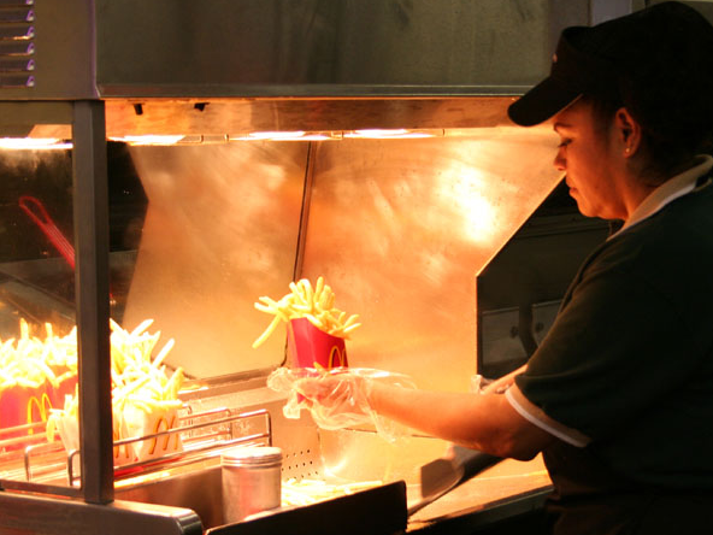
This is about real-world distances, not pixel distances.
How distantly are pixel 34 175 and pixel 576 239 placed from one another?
141cm

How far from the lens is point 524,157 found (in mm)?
2662

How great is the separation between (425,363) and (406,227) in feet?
0.98

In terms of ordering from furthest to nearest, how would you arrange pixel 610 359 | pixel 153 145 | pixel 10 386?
1. pixel 153 145
2. pixel 10 386
3. pixel 610 359

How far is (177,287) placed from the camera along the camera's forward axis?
2.72 m

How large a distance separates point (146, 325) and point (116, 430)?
0.34 m

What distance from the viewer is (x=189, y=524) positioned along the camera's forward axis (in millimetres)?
1730

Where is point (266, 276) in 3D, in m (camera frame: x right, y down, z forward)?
(-0.20, 0.02, 2.94)

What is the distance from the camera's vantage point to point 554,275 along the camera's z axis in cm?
290

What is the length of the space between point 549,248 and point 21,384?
129 cm

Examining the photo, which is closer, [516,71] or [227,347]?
[516,71]

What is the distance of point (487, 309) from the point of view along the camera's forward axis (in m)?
2.75

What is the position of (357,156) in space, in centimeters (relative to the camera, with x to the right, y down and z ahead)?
(0, -25, 286)

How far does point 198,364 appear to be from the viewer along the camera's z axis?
9.10 feet

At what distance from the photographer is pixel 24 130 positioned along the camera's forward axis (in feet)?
5.98

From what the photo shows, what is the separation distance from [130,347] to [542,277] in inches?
40.0

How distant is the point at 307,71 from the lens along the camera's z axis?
6.47 feet

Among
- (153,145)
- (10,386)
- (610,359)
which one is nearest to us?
(610,359)

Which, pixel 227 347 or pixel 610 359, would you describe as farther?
pixel 227 347

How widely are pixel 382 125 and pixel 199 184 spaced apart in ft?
1.74

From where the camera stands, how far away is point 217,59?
1.86 metres

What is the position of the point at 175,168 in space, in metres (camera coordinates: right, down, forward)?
(-0.37, -0.20, 2.67)

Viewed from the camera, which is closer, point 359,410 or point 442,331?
point 359,410
